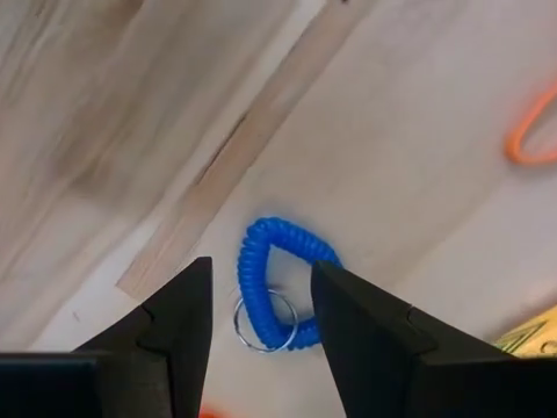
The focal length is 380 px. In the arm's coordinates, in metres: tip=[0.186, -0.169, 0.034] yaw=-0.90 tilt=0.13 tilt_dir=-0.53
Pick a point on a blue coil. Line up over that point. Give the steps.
Blue coil: at (270, 231)
Where the gripper would land: (244, 242)
Gap right in the image ~ 0.010 m
Gap up in the image ~ 0.004 m
Image right, in the arm's axes = (cos(yaw), sin(yaw)) = (cos(-0.90), sin(-0.90)) = (0.622, -0.783)
Image up, in the arm's axes = (-sin(yaw), cos(yaw)) = (0.783, 0.622)
Move = gap right * image right + gap up * image up = 0.010 * (0.622, -0.783) + 0.004 * (0.783, 0.622) = (0.009, -0.005) m
New position = tip + move = (0.186, -0.169) + (0.009, -0.005) = (0.195, -0.174) m
Distance to move = sqrt(0.009**2 + (-0.005)**2) = 0.010 m
Lined up already (within 0.02 m)? 0.010 < 0.02, so yes
